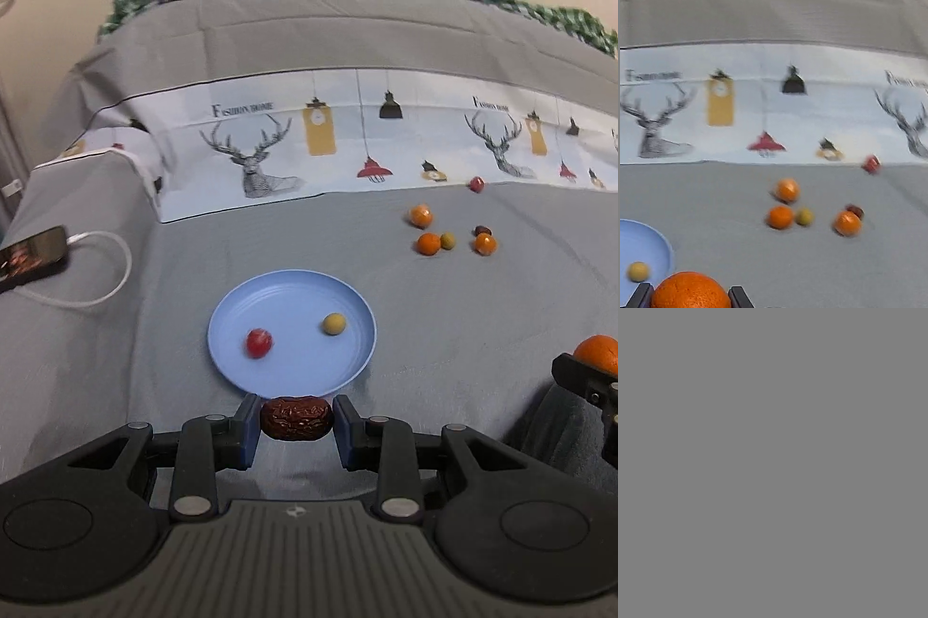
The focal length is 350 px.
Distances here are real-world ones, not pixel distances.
The straight-line distance between the point at (709, 111) and the point at (789, 19) is 29 centimeters.
The distance between the lens and the point at (709, 111) is 79 centimeters.
Seen from the camera, of the point at (750, 224) and the point at (789, 19) the further one is the point at (789, 19).
